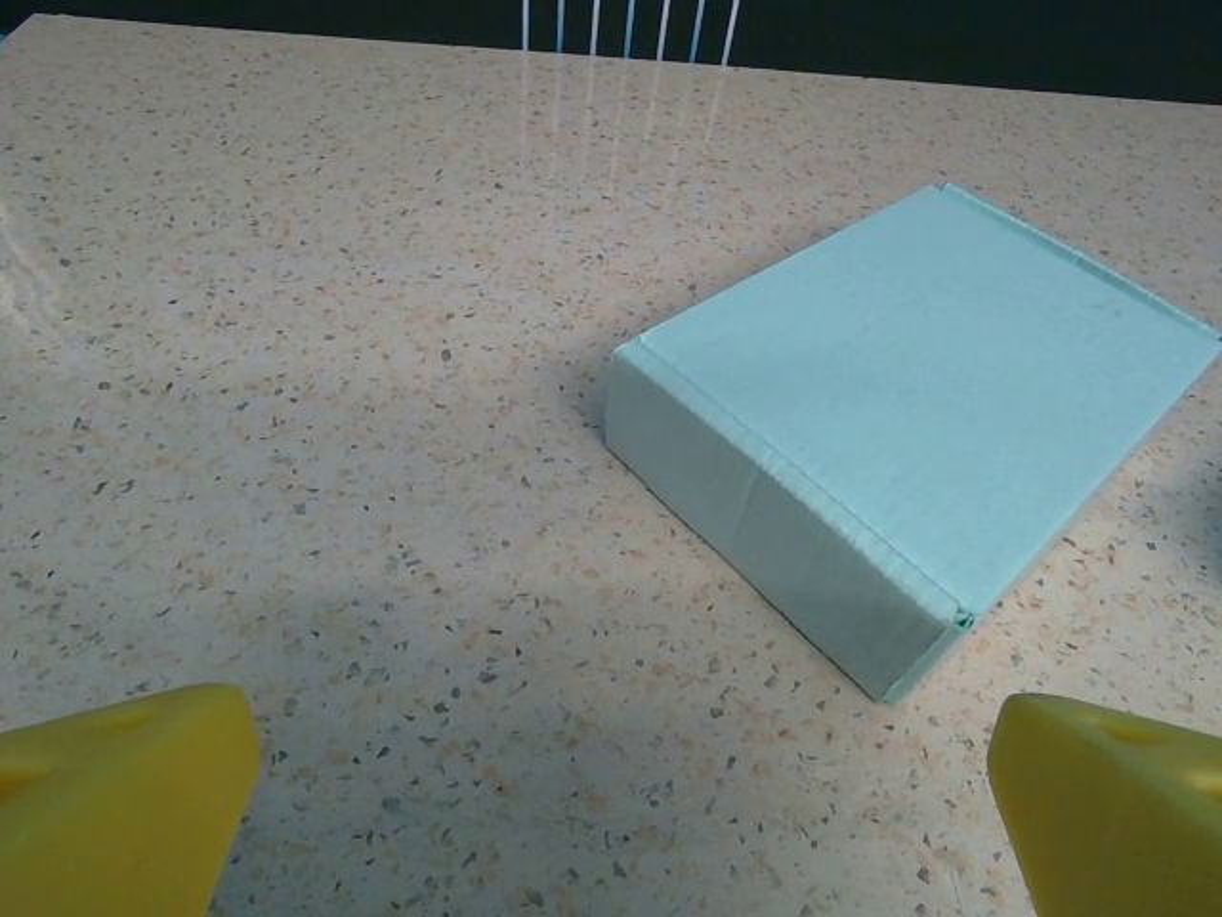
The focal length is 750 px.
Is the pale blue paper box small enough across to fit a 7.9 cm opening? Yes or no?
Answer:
no
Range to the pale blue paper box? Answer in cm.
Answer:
18.0 cm
